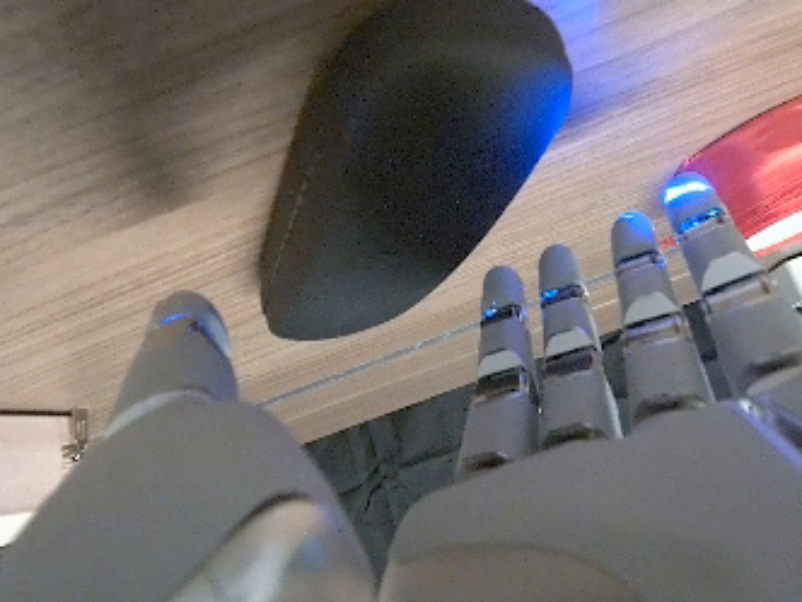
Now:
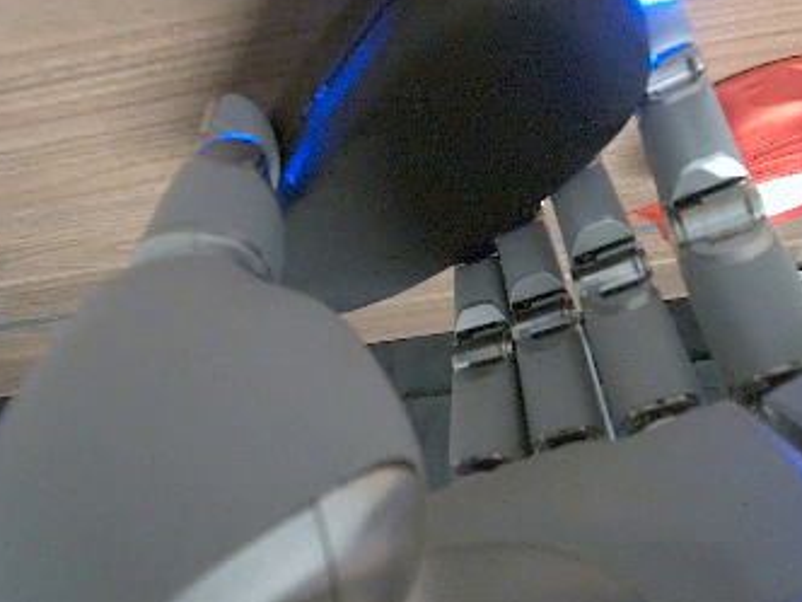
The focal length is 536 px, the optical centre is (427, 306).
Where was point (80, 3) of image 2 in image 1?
[171, 226]
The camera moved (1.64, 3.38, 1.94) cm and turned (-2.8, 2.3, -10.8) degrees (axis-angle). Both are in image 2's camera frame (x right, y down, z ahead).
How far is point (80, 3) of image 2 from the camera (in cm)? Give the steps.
Match in image 1: (171, 226)
Lens distortion: small, but non-square pixels can throw off triangulation
Estimated depth ≈ 16.6 cm
